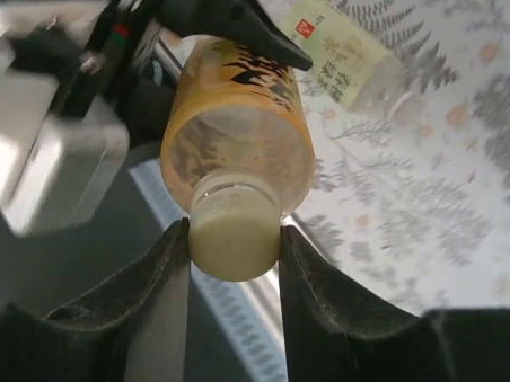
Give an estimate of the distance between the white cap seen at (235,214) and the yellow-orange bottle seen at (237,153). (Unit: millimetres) 38 mm
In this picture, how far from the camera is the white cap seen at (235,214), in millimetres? 134 mm
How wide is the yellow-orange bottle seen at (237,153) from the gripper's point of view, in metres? 0.060 m
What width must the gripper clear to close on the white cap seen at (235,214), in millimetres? 28 mm
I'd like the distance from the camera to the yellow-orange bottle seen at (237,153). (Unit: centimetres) 16.6 cm
